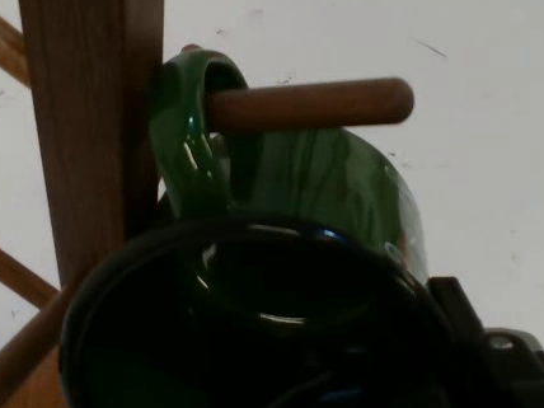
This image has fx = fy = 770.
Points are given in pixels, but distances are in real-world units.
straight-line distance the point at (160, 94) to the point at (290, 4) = 47 cm
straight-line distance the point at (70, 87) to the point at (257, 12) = 46 cm
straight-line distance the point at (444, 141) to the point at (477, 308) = 13 cm
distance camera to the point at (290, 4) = 61 cm
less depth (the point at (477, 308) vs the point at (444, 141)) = the point at (477, 308)
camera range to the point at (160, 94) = 16 cm
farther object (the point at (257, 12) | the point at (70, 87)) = the point at (257, 12)
